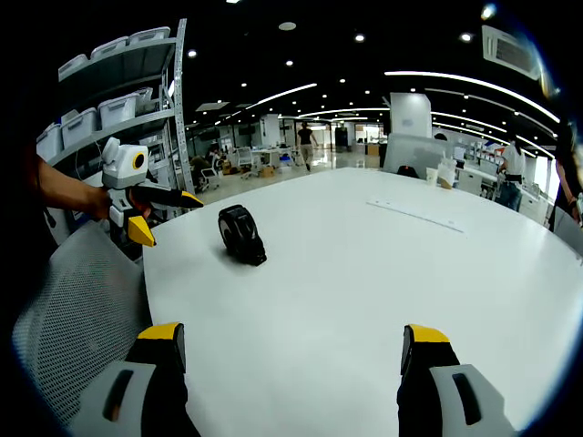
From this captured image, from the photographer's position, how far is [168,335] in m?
0.08

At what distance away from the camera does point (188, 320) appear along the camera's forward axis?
0.651 feet

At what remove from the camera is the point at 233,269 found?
0.29 metres

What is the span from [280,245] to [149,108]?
7.308ft

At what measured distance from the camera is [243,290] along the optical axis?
25.0 cm

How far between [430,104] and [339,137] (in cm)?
281.9

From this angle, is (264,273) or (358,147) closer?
(264,273)

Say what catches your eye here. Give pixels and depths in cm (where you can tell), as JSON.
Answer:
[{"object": "tape measure", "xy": [241, 233], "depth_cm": 29.5}, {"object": "grey mesh chair", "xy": [74, 310]}]

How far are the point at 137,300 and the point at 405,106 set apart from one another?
5.64 meters

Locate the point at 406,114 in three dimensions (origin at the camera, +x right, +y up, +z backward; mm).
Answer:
(2886, 2999, -3639)

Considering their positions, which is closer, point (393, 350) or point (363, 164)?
point (393, 350)

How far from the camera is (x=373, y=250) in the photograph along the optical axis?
1.034 feet

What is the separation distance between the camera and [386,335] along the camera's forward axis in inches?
6.63

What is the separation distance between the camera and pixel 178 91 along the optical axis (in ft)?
2.18

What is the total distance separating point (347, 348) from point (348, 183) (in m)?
0.69

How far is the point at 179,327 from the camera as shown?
9.1 centimetres

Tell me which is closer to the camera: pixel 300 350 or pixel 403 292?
pixel 300 350

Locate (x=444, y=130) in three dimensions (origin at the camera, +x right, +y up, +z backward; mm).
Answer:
(4822, 3218, -4098)
